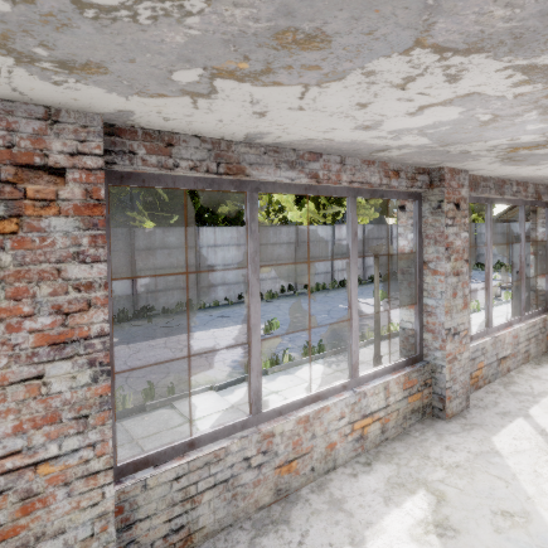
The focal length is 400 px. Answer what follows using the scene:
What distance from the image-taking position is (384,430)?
473 centimetres

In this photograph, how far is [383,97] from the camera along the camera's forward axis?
2147 millimetres

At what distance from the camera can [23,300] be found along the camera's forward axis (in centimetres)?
237

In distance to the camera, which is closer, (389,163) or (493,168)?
(389,163)

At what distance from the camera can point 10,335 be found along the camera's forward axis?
2358 millimetres

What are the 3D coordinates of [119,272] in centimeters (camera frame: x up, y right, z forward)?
(14, -638, 1731)

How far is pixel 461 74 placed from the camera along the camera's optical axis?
1802 millimetres

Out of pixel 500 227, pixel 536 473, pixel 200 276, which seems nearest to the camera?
pixel 536 473

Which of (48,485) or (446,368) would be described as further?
(446,368)

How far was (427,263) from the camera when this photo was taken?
5.09 meters

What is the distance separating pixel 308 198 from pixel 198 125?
99.5ft

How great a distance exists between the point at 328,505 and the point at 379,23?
381 centimetres

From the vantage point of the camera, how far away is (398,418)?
4.87 metres

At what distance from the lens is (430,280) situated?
200 inches

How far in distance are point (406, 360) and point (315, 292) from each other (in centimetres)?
1734

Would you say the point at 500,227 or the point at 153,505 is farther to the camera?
the point at 500,227

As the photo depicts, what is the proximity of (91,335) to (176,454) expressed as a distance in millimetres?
1328

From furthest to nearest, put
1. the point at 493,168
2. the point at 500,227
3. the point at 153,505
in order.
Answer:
the point at 500,227 → the point at 493,168 → the point at 153,505

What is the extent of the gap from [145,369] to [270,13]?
10.9 metres

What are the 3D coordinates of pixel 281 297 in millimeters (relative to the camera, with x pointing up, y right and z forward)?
(-1140, 450, 20981)

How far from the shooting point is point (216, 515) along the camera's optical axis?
3.49m

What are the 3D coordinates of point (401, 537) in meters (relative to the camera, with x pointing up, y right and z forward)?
(-2.08, 1.03, 3.35)

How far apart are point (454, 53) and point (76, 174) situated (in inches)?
84.6
